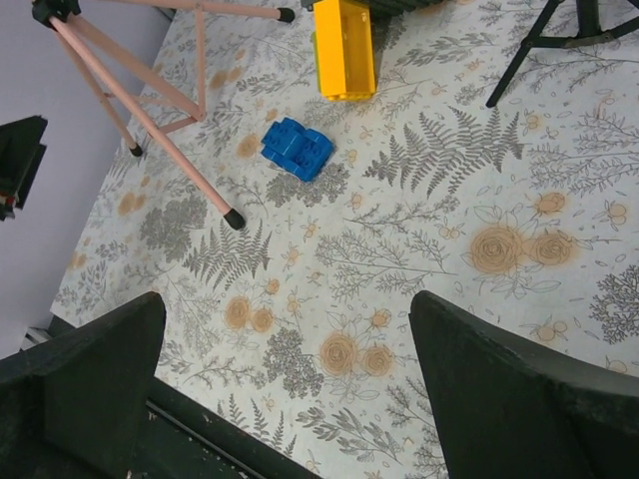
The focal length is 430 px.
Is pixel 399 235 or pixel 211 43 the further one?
pixel 211 43

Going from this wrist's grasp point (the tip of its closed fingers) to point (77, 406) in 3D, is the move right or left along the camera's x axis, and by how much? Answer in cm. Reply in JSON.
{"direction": "left", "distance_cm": 3.8}

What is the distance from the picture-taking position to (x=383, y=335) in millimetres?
401

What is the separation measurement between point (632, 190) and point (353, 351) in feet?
0.85

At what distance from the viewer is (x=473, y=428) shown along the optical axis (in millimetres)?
99

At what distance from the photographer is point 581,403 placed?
0.207 feet

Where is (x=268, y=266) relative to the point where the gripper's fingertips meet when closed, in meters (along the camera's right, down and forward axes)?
(-0.050, 0.012, 0.357)

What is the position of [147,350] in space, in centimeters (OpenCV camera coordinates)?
(-5.2, 3.3, 12.5)

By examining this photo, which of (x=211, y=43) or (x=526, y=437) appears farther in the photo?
(x=211, y=43)

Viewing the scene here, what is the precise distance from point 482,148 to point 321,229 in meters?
0.18

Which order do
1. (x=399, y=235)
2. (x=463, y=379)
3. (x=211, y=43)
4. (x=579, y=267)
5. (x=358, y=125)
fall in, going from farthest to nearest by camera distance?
1. (x=211, y=43)
2. (x=358, y=125)
3. (x=399, y=235)
4. (x=579, y=267)
5. (x=463, y=379)

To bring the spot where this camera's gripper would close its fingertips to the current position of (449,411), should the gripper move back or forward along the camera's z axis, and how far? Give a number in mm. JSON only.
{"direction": "back", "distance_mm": 35}

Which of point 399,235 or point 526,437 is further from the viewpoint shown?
point 399,235

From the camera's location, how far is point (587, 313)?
324 millimetres

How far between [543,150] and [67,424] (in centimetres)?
40.3

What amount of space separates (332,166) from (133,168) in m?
0.44

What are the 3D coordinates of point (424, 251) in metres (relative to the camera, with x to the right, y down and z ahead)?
(0.097, 0.012, 0.409)

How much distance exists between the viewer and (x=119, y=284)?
0.66 metres

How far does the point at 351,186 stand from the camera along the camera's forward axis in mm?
481

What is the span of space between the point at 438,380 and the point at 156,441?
495mm

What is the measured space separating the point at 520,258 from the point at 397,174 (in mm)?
149

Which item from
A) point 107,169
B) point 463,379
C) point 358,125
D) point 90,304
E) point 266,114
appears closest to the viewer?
point 463,379

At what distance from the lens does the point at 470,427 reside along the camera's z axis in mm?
101

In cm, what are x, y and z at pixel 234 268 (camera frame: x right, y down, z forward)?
(-10.8, 3.7, 53.6)

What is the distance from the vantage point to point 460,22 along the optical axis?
478mm

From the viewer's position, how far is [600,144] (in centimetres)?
36.0

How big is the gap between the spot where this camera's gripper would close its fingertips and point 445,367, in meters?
0.06
